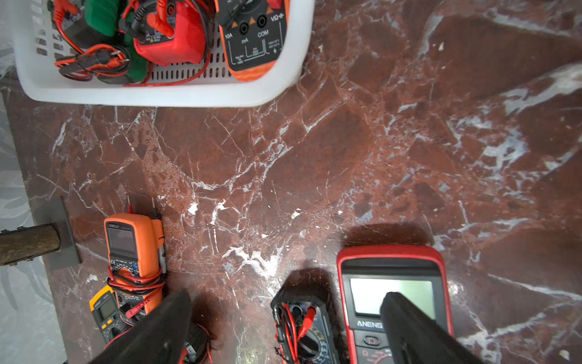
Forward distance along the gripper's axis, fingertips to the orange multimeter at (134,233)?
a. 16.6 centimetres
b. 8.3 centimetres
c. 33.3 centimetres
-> a.
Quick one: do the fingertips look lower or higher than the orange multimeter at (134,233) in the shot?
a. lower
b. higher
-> a.
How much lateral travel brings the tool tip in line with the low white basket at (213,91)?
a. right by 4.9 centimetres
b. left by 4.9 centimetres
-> b.
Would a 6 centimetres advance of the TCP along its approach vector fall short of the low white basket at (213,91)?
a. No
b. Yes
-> b.
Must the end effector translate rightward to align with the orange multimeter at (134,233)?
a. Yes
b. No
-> b.
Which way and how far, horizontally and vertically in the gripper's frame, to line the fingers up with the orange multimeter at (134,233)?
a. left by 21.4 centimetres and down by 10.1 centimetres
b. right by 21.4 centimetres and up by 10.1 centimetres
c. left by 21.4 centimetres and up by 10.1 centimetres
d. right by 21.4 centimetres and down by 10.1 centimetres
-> a.
